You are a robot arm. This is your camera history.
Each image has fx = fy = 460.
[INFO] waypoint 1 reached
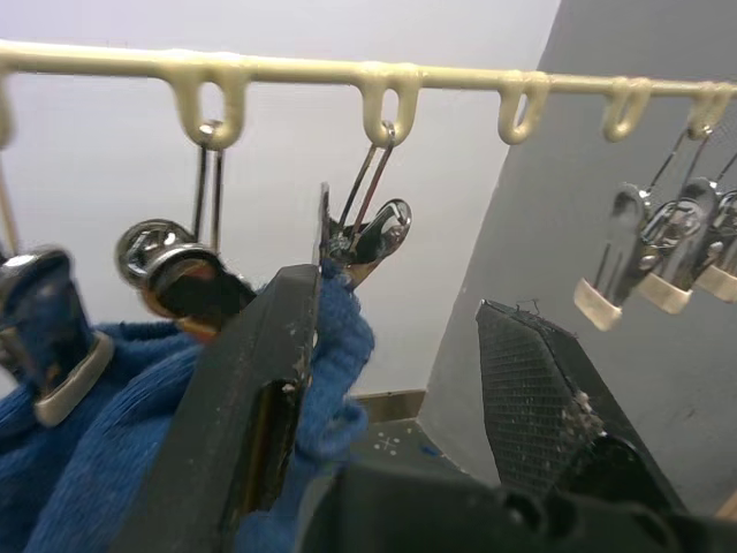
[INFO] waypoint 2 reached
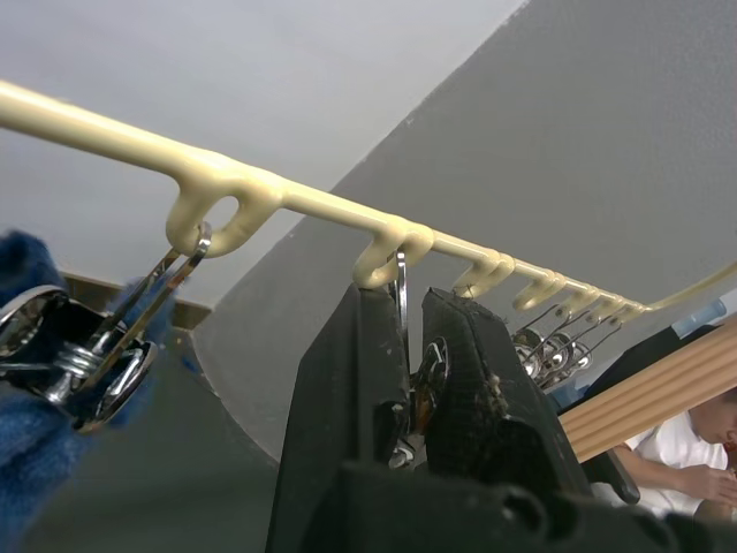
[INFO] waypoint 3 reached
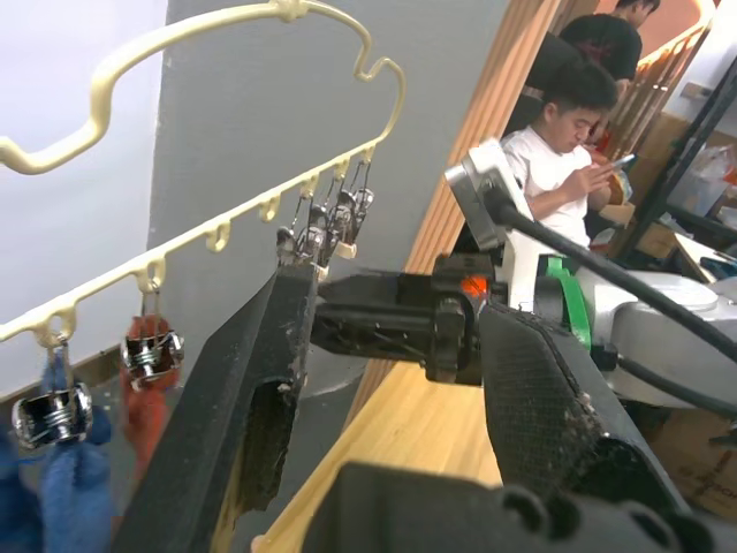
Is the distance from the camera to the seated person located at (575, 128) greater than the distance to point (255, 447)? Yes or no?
Yes.
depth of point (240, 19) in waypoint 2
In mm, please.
526 mm.
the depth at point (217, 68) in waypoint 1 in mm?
114 mm.
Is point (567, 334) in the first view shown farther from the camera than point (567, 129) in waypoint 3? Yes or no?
No.
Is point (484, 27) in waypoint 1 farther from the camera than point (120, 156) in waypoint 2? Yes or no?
Yes.
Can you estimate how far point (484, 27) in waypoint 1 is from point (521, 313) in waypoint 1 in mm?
636 mm.
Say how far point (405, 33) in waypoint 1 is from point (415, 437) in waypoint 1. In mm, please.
716 mm.
